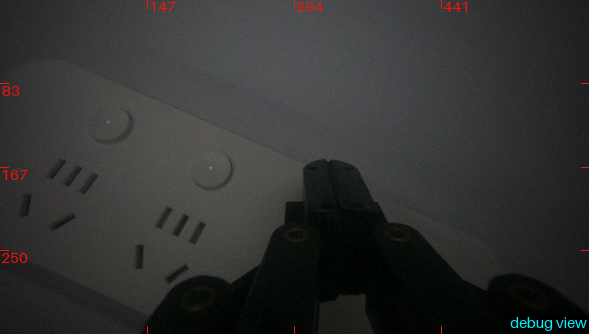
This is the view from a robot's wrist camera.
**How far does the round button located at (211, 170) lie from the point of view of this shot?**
roughly 0.108 m

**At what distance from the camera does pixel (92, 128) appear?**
roughly 0.108 m

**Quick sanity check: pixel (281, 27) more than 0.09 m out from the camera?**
yes

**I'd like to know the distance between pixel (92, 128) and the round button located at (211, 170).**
roughly 0.046 m

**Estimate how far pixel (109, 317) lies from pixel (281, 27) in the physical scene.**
roughly 0.164 m

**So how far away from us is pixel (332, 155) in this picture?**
roughly 0.152 m

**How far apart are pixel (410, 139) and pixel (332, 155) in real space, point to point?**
roughly 0.043 m

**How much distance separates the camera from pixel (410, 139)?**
roughly 0.159 m

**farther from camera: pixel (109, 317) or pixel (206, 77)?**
pixel (206, 77)

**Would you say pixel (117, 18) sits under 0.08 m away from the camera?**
no

